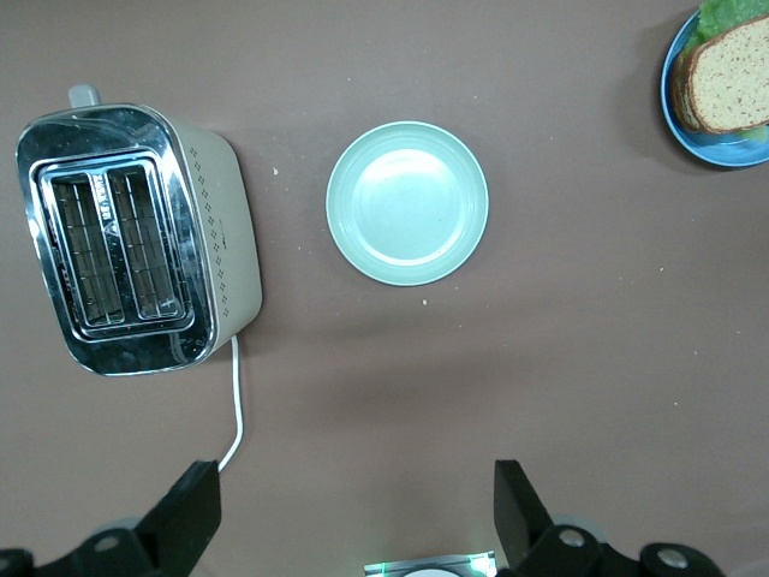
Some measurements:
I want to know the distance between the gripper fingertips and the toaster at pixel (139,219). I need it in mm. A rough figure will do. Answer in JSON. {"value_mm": 386}
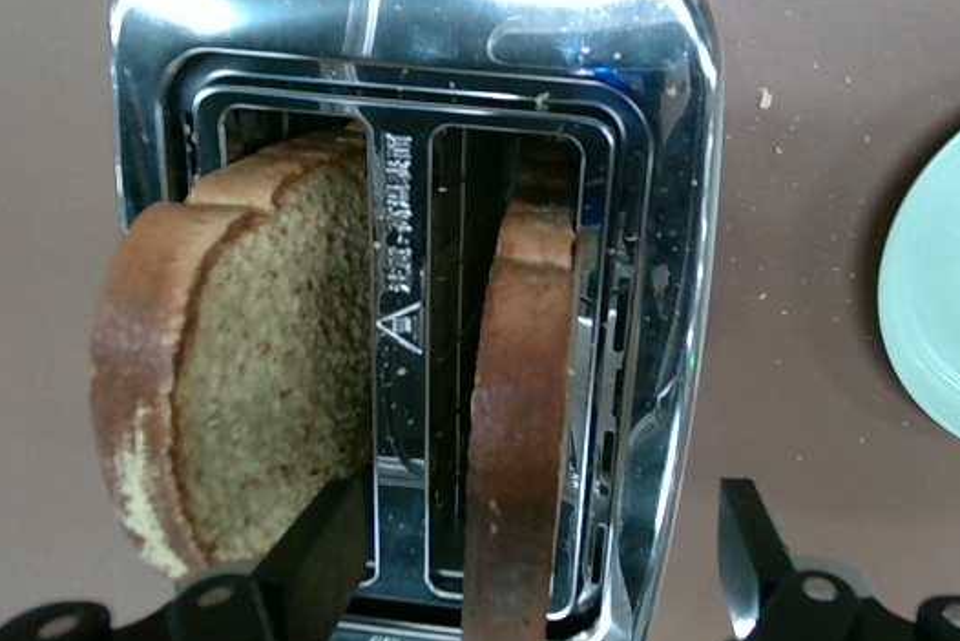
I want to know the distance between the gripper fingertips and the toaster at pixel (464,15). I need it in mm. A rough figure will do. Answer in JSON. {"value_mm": 112}
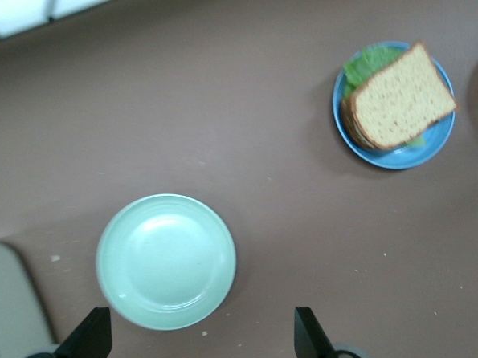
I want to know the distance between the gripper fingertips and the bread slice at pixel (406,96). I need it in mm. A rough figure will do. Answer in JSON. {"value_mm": 446}
